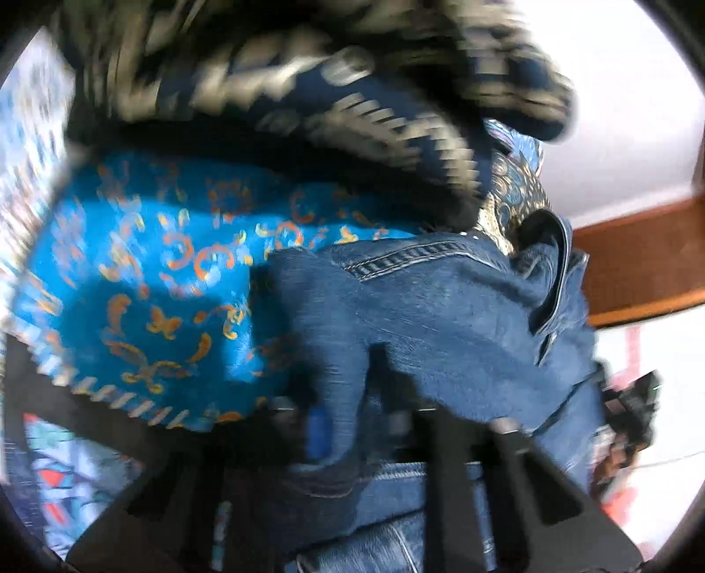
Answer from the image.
distance from camera to pixel (520, 264)? Reply in plain English. Answer: That's 0.164 m.
distance from camera to pixel (479, 254)? Reply in plain English. Answer: That's 0.144 m.
distance from camera to pixel (258, 435)? Reply in plain English. Answer: That's 0.065 m.
distance from camera to pixel (151, 204)? Reply in plain English. Answer: That's 0.095 m.
distance from camera to pixel (514, 191)? Reply in plain English. Answer: That's 0.206 m.
distance from camera to pixel (525, 309)? Reply in plain English. Answer: That's 0.172 m.
Distance from pixel (212, 179) to pixel (525, 309)? Reply in plain English. Answer: That's roughly 0.217 m.
At what distance from the camera does pixel (212, 179) appear? Reply in plain English. Answer: Estimated at 0.112 m.
